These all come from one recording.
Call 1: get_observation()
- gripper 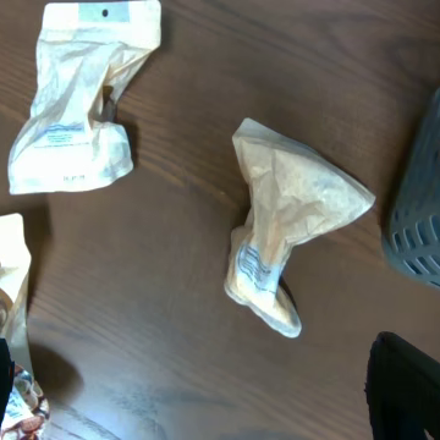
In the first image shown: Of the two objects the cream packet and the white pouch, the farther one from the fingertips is the white pouch.
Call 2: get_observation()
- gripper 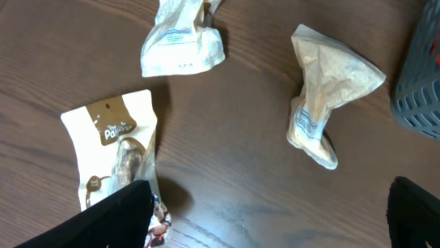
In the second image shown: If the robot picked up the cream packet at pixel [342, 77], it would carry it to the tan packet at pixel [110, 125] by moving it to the left in the frame.
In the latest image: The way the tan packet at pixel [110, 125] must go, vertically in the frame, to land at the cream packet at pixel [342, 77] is up.
